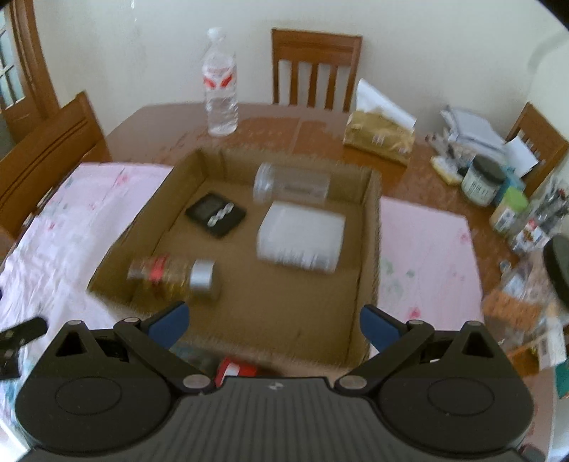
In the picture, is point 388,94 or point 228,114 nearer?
point 228,114

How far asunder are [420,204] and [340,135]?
22.2 cm

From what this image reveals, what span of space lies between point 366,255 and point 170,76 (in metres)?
1.414

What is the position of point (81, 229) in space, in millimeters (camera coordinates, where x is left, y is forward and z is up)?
(313, 338, 23)

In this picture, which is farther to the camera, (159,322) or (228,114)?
(228,114)

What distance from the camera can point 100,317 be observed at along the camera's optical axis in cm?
25.9

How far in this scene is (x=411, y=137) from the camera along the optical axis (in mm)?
401

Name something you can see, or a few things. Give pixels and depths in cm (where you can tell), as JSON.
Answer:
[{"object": "red toy", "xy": [237, 370], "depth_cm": 19.3}, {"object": "water bottle", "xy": [221, 87]}, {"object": "gold tissue pack", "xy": [379, 137], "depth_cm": 42.5}, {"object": "white square bottle", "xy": [302, 236], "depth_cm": 26.4}, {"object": "open cardboard box", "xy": [372, 227], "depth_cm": 26.5}, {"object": "black timer", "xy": [216, 214], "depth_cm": 32.7}]

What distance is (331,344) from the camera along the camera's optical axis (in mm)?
236

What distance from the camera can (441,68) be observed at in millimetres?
827

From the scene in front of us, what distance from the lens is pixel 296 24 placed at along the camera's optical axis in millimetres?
847

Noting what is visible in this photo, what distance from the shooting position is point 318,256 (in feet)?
0.844

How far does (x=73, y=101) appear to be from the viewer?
43.4 centimetres

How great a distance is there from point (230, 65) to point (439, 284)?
18.83 inches

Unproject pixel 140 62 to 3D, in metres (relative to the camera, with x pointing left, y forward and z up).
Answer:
(0.753, 1.054, 1.000)

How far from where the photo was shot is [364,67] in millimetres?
946

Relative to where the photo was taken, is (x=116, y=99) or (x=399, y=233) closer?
(x=399, y=233)

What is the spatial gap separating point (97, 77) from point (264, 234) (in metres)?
1.745
